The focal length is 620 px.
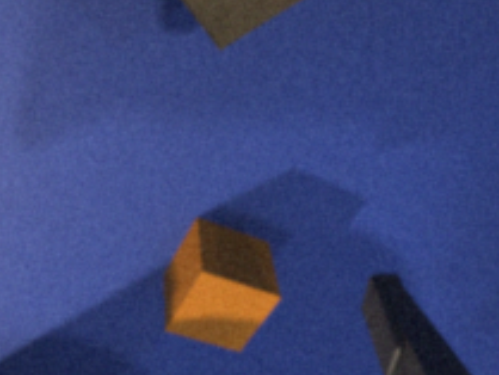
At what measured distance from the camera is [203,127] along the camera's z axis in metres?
0.196

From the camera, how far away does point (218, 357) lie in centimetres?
25.7

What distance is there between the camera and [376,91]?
19.6 cm

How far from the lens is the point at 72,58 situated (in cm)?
17.7

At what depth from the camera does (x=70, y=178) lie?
19.9 cm

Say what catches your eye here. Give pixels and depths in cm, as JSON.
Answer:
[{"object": "cube", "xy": [221, 285], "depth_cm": 19.5}]

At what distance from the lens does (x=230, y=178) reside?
0.681ft
